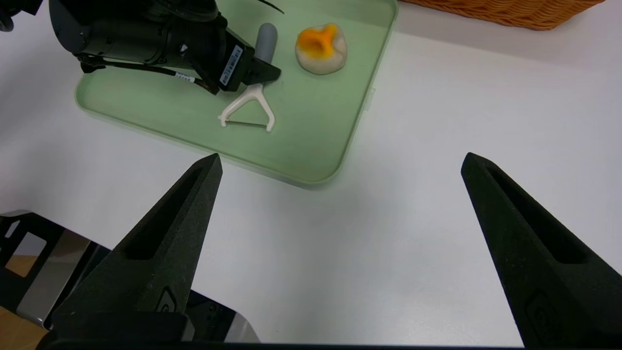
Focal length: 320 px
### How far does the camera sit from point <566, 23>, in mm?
approximately 359mm

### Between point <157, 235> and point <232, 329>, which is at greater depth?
point <232, 329>

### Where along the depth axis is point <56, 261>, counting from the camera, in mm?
approximately 484mm

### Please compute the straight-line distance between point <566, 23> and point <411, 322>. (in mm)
approximately 376mm

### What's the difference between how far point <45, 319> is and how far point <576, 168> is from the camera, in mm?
approximately 148mm

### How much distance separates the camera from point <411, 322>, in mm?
approximately 293mm

